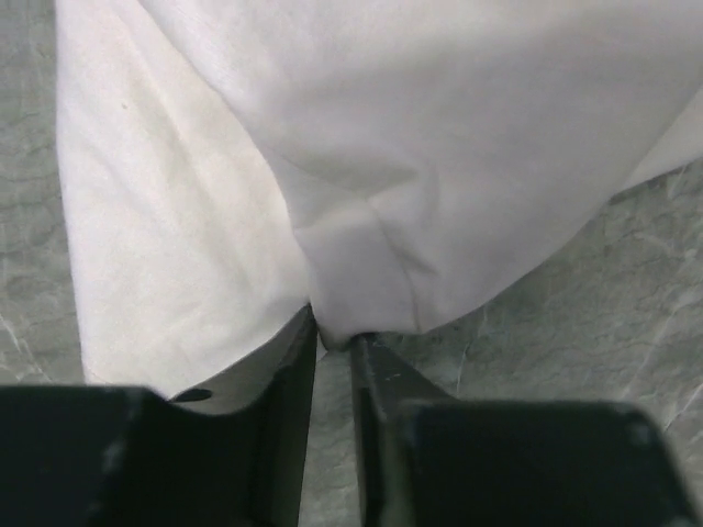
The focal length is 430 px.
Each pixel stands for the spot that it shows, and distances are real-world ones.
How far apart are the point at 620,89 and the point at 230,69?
0.111 meters

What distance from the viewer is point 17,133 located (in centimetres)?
13.0

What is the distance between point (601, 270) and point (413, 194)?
3.09 inches

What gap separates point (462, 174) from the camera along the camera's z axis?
0.130 m

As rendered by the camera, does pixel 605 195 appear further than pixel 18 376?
No

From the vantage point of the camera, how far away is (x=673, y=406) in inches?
6.93

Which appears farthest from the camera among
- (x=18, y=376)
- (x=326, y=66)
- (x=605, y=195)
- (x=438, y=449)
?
(x=18, y=376)

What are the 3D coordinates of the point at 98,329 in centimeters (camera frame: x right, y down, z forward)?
(-8.8, 2.2, 14.9)

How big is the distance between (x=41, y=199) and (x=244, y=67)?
0.266 ft

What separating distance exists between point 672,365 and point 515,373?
2.50 inches

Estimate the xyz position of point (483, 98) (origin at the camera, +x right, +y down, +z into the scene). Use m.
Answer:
(0.038, -0.048, 0.122)

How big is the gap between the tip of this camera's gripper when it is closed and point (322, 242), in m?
0.030

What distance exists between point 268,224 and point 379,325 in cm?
5.0

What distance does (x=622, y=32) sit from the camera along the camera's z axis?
0.382 feet

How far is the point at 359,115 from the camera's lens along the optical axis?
0.122 m

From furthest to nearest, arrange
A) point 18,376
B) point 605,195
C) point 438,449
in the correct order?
point 18,376 > point 605,195 > point 438,449

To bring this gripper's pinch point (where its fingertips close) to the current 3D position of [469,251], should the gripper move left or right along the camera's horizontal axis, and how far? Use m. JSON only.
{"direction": "right", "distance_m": 0.044}

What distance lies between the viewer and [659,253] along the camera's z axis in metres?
0.151

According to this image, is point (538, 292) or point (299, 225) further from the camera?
point (538, 292)

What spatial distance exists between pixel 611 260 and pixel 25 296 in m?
0.207

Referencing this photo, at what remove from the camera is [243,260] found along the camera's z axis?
0.467 ft

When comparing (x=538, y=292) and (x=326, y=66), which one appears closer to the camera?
(x=326, y=66)

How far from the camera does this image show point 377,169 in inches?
5.00

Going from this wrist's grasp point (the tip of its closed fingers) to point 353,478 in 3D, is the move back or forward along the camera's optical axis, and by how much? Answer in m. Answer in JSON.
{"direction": "forward", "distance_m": 0.035}

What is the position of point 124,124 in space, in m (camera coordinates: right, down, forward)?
(-0.066, -0.042, 0.125)

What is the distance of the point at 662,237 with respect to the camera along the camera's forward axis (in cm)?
14.9

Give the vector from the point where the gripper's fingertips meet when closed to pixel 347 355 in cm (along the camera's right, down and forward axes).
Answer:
(0.5, 1.6, 1.3)
